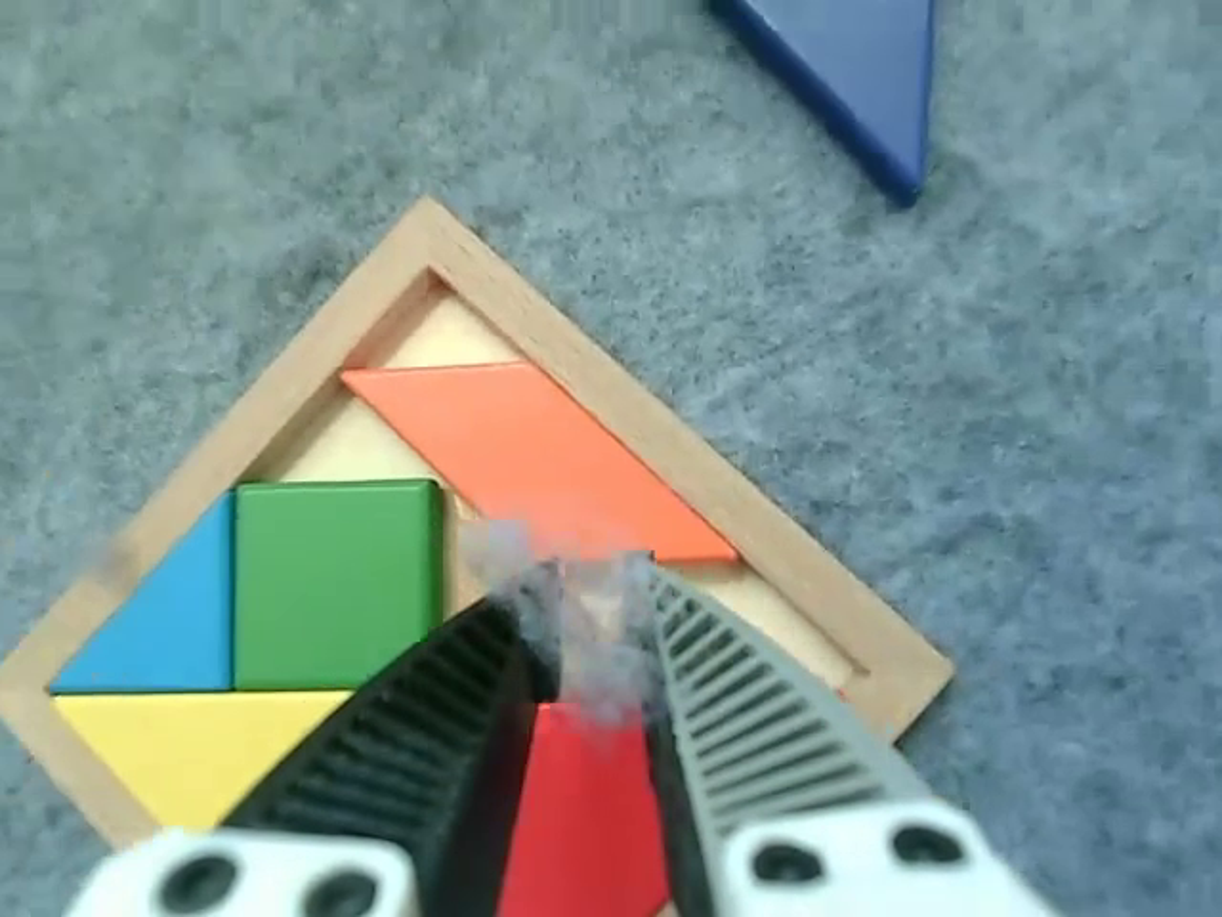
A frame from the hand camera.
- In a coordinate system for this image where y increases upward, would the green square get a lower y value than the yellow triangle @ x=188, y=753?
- No
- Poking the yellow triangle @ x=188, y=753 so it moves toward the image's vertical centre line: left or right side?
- Left
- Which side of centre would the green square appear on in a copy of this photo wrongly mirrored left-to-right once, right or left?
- Right
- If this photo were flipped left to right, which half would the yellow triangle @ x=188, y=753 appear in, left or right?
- Right
